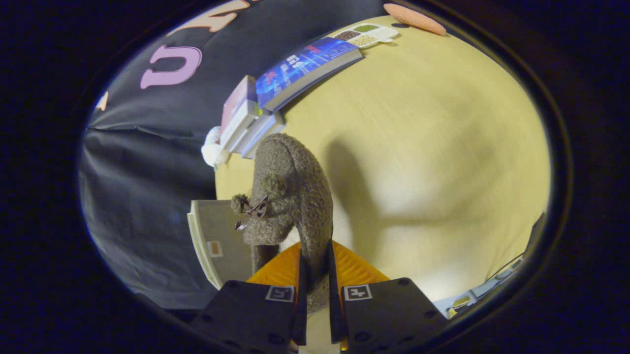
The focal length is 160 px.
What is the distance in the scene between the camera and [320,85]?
294 mm

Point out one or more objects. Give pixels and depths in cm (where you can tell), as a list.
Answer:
- black cloth wall (142, 196)
- counter (433, 147): 17.7 cm
- shoe (295, 196)

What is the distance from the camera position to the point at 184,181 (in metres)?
0.648

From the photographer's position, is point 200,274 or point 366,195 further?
point 200,274

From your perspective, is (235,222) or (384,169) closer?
(384,169)

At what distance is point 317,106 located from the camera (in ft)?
0.976

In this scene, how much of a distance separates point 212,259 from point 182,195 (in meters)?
0.631

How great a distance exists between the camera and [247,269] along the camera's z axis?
300 mm

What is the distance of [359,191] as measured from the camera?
247 millimetres

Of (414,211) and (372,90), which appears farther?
(372,90)

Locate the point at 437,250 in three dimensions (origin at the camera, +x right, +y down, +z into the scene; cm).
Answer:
(17.2, 11.3, 16.8)

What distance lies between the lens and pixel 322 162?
11.39 inches

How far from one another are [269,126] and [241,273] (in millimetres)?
395

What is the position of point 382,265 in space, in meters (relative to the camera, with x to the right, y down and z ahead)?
(0.103, 0.155, 0.218)

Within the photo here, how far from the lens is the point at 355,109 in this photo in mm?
250

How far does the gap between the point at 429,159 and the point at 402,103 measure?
10.9cm

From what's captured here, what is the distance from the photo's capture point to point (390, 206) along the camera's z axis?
21.7cm

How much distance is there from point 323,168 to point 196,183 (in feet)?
2.651
